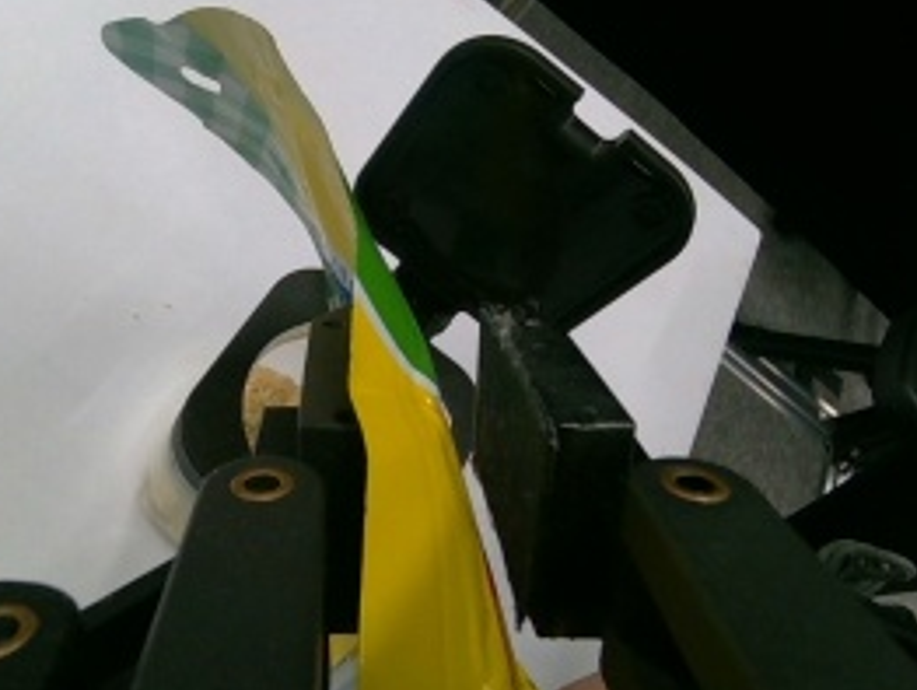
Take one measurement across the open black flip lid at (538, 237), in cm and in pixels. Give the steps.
Physical span ~ 7.3 cm
Edge pixels: (399, 121), (614, 300)
Apparent span = sqrt((614 - 399)**2 + (300 - 121)**2) = 280 px
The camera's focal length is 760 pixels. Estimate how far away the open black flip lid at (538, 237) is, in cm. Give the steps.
Depth = focal length * physical span / apparent span = 760 * 7.3 / 280 = 19.8 cm
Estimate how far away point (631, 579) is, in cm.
7.7
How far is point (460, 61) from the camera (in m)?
0.173
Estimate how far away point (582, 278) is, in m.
0.199
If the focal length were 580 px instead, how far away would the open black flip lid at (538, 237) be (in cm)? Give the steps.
Depth = focal length * physical span / apparent span = 580 * 7.3 / 280 = 15.1 cm
